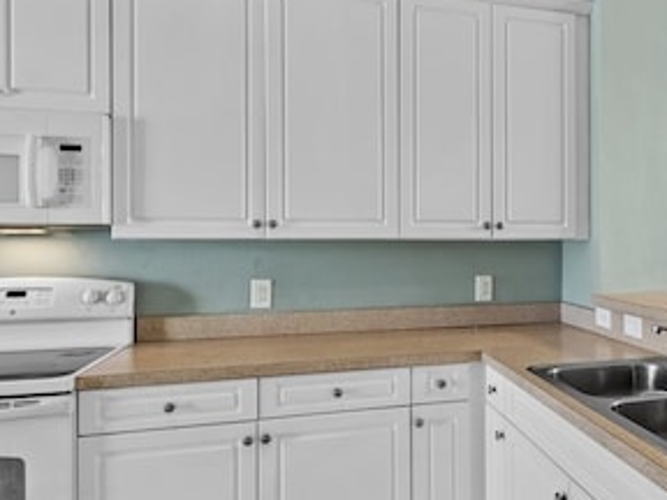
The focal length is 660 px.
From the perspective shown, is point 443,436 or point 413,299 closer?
point 443,436

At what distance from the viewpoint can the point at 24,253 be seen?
274 centimetres

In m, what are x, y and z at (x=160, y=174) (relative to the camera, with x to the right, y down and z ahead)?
(-0.57, -0.27, 2.51)

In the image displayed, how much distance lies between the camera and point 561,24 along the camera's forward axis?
2.64 metres

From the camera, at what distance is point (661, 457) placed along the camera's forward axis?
3.71 ft

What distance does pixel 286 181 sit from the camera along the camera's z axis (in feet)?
8.40

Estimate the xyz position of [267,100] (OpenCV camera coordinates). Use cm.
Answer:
(-22, -55, 254)

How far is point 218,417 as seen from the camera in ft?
7.38

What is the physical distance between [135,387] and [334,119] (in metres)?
1.16

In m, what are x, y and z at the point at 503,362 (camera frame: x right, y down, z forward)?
(0.56, 0.37, 2.07)

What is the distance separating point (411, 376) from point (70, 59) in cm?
158

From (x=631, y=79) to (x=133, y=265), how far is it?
2157mm

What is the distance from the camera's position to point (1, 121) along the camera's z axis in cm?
242

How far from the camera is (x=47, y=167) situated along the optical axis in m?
2.42

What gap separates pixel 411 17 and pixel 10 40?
1363 mm

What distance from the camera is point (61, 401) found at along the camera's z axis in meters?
2.15

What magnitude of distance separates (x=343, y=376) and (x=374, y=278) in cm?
70

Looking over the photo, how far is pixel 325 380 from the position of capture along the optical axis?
230 centimetres

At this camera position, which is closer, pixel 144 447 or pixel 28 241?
pixel 144 447

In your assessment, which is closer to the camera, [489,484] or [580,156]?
[489,484]

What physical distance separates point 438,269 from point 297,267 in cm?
62
